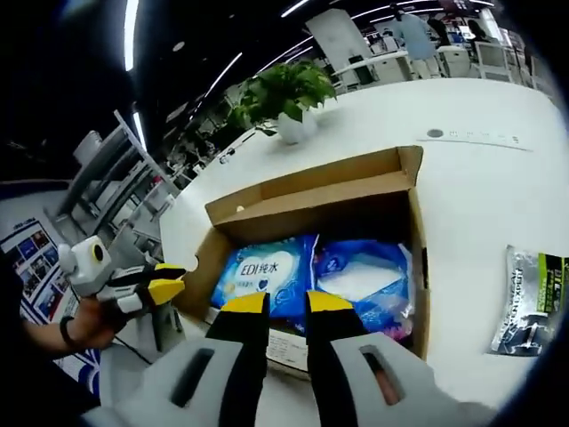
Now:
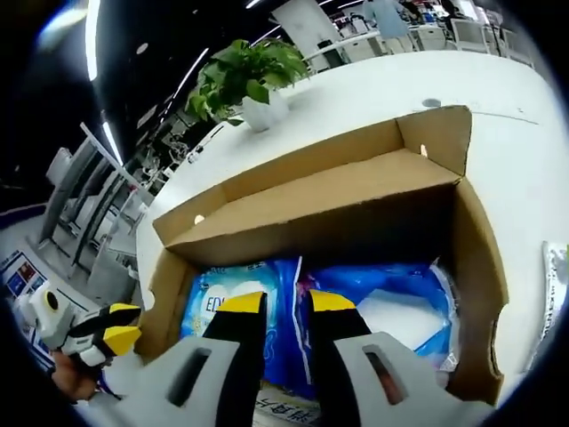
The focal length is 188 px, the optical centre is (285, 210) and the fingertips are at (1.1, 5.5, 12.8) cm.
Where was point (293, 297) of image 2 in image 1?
[311, 259]
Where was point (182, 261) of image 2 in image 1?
[225, 237]
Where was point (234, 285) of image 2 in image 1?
[267, 254]
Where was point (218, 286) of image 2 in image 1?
[252, 257]
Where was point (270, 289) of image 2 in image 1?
[295, 255]
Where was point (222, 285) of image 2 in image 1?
[256, 256]
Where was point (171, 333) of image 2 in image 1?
[204, 293]
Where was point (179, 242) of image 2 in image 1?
[226, 221]
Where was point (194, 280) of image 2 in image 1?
[231, 254]
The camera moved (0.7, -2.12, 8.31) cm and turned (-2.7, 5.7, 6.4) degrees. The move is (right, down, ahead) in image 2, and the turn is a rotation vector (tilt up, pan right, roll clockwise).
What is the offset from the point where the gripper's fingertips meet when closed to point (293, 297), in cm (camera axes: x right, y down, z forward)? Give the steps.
Match in image 1: (311, 259)
Lens distortion: too large to triangulate
Depth by eye ~ 11.8 cm
Right of the camera ~ 0.5 cm
Down from the camera ~ 5.9 cm
From the fingertips = (right, down, depth) - fingertips = (0.5, 5.9, 11.8) - (1.1, 5.5, 12.8) = (-0.6, 0.4, -1.0) cm
Would closing now pinch that exact spot? yes
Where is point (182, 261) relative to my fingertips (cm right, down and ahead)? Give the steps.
Match in image 1: (225, 237)
Lens distortion: too large to triangulate
Depth by eye ~ 21.6 cm
Right of the camera ~ -13.6 cm
Down from the camera ~ 6.7 cm
From the fingertips = (right, down, depth) - fingertips = (-13.6, 6.7, 21.6) - (1.1, 5.5, 12.8) = (-14.7, 1.2, 8.8) cm
Would closing now pinch that exact spot? no
